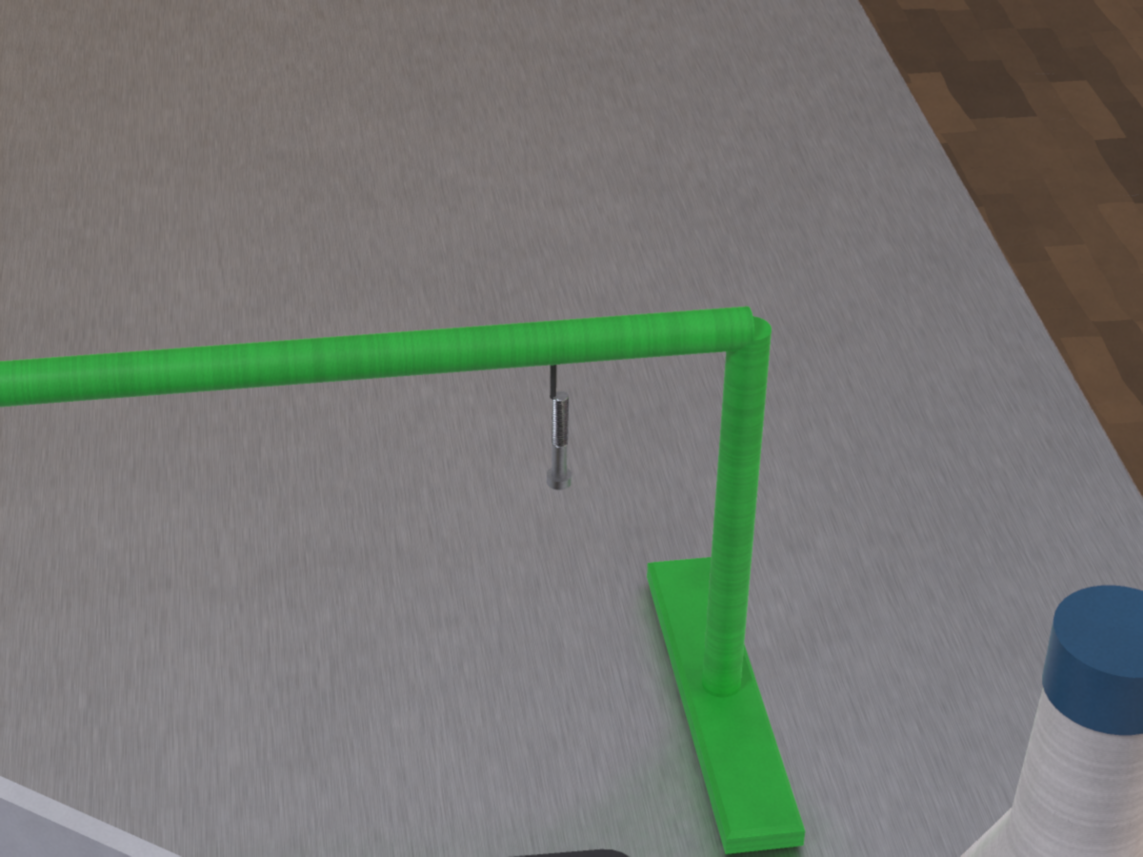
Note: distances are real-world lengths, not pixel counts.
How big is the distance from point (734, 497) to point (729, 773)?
0.110 meters

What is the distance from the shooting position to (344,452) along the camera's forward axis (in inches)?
40.07

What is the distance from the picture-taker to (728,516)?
0.820m

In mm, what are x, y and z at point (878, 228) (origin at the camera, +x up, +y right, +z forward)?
(108, 166, 1186)

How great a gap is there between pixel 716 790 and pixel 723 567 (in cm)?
8.5

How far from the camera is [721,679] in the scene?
0.868 m

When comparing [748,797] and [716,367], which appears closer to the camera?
[748,797]

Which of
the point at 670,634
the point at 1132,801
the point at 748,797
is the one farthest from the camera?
the point at 670,634

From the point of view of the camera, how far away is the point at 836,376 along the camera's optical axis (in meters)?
1.074

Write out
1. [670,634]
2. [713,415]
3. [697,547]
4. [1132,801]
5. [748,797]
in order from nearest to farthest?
[1132,801] < [748,797] < [670,634] < [697,547] < [713,415]

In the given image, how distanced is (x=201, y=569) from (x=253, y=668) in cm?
6.9

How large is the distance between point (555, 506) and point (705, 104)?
38.9cm

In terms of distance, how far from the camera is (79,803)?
2.751ft

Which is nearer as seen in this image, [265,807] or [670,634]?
[265,807]

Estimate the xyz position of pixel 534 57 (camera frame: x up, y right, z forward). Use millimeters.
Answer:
(226, -22, 1338)

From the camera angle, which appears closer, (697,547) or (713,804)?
(713,804)

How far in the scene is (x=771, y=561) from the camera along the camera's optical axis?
0.961m

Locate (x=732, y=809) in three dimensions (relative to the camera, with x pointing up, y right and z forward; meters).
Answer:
(-0.143, 0.061, 0.826)

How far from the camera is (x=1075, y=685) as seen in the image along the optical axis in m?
0.473

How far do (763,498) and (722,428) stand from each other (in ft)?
0.658

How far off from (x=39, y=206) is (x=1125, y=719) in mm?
843

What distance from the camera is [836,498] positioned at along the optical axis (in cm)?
99.7

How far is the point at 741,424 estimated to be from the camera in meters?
0.793
